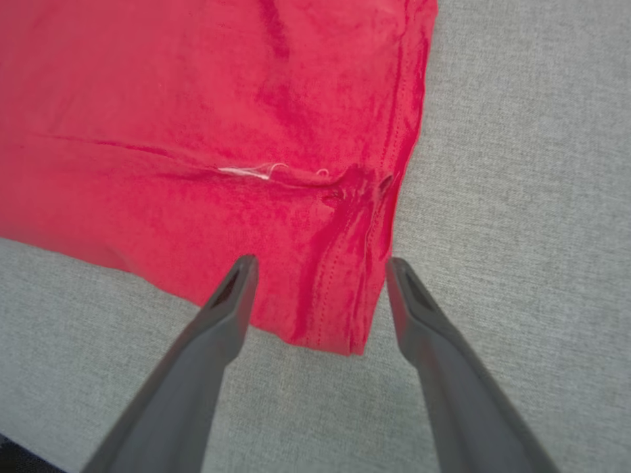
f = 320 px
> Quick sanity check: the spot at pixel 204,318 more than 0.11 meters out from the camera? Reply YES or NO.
NO
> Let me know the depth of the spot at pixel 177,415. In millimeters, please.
59 millimeters
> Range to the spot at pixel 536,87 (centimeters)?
17.1 centimeters
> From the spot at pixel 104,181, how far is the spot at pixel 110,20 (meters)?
0.127 meters
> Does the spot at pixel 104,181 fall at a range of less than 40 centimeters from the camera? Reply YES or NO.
YES
